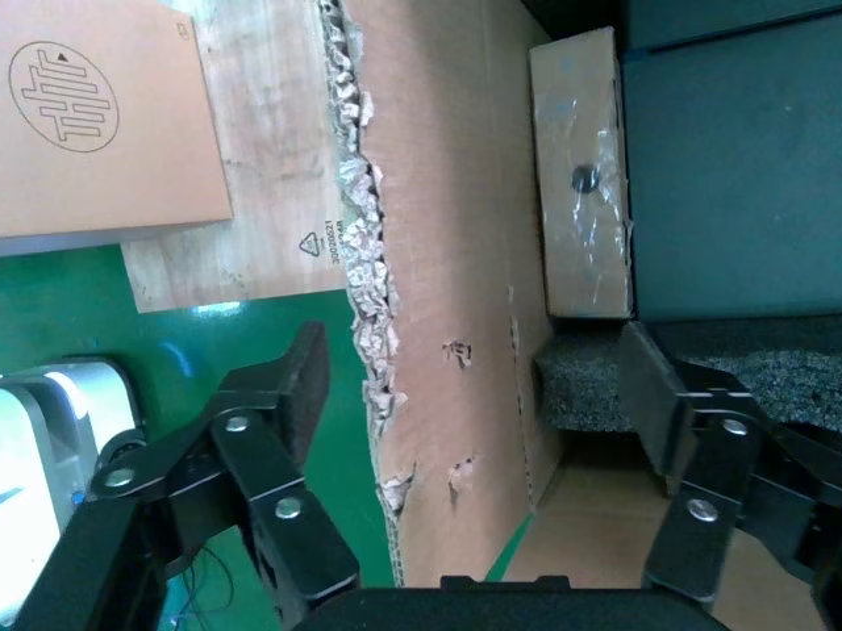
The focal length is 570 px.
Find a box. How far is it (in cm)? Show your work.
Position in the image: (574, 69)
Edge pixels: (540, 178), (624, 172)
Size in pixels = √((624 - 540)² + (178 - 172)²) = 84 px
True size ≈ 5.3 cm
Distance from the camera = focal length × true size / size in pixels = 570 × 5.3 / 84 = 36.0 cm
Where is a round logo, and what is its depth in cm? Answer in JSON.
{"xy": [62, 92], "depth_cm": 84.4}
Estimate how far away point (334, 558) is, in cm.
8.2
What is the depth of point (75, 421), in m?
1.534
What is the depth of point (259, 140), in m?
1.078
